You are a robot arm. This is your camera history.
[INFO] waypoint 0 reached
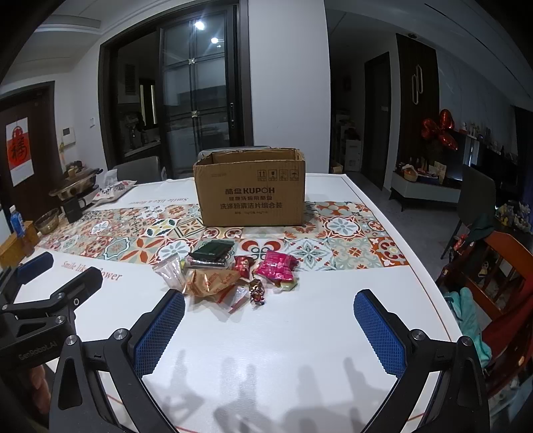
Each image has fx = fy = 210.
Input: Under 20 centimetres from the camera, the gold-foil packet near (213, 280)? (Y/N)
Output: N.
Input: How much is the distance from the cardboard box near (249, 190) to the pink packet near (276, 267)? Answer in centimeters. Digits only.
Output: 18.3
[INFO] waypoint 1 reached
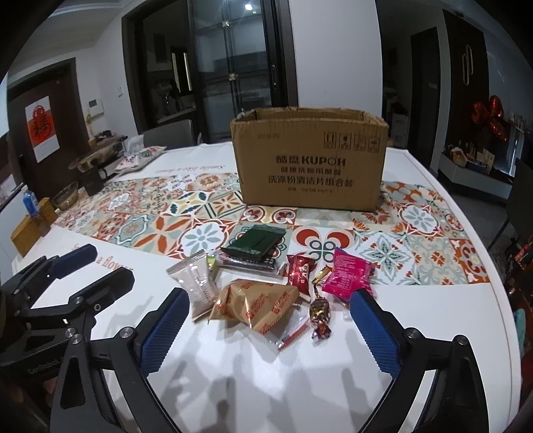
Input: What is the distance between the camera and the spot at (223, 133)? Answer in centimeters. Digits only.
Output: 161.9
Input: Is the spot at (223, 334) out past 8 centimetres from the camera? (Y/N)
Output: Y.
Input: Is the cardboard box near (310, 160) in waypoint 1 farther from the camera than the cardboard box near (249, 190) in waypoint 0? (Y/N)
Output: N.
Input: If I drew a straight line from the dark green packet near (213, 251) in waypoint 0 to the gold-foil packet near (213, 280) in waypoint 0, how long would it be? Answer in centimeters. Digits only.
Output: 10.3
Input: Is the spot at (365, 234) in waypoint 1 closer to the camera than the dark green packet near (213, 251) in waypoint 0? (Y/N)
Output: Y.
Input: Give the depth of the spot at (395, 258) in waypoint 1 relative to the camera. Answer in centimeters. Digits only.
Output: 24.2
